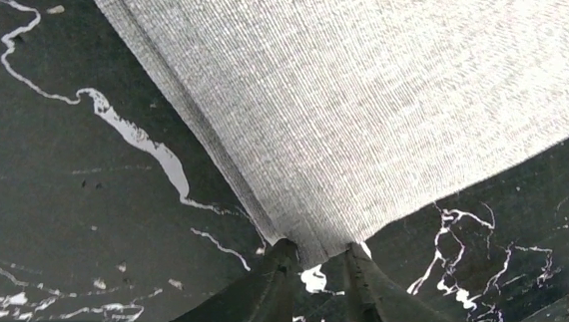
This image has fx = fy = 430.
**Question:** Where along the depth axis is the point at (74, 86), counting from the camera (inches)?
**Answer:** around 4.8 inches

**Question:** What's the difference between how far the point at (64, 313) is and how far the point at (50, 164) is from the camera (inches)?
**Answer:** around 1.6 inches

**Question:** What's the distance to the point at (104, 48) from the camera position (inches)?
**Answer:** around 4.7 inches

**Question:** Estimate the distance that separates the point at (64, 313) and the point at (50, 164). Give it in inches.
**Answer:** around 2.9 inches

